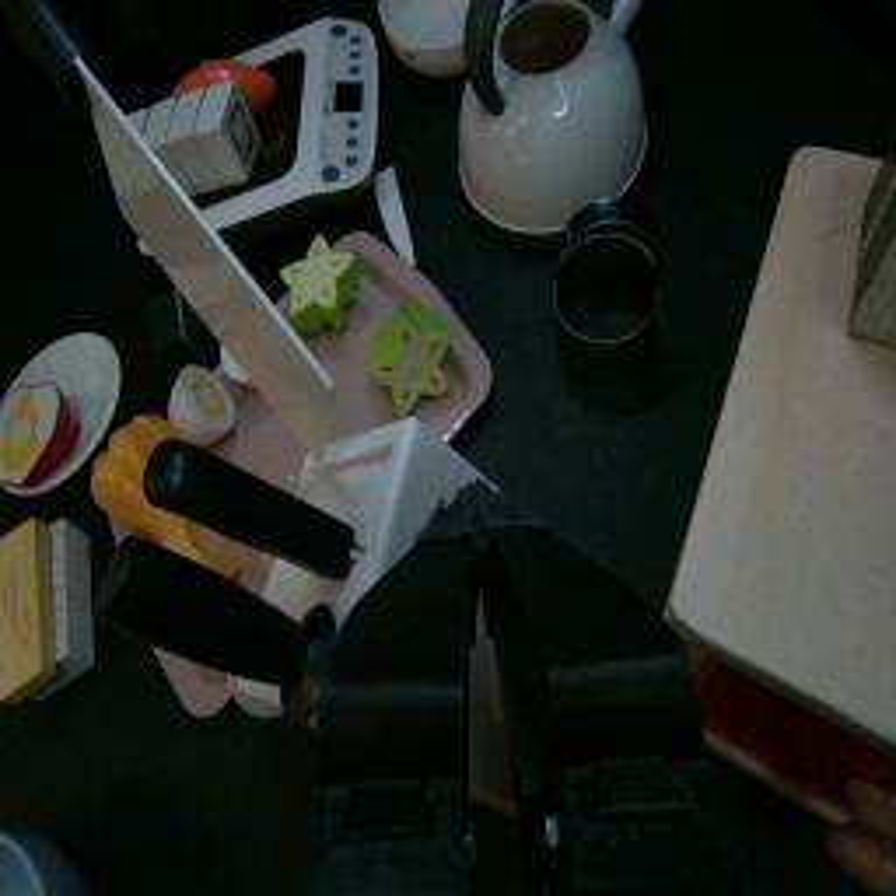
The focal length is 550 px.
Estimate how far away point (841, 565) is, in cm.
14.8
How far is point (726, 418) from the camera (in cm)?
16.9
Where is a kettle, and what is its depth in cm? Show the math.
Position in the image: (551, 110)
Opposite edges: (460, 120), (642, 120)
Size in the image = 642 - 460 = 182 px
Real size: about 10.8 cm
Depth = focal length * real size / size in the image = 550 * 10.8 / 182 = 32.6 cm
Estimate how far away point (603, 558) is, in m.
0.267
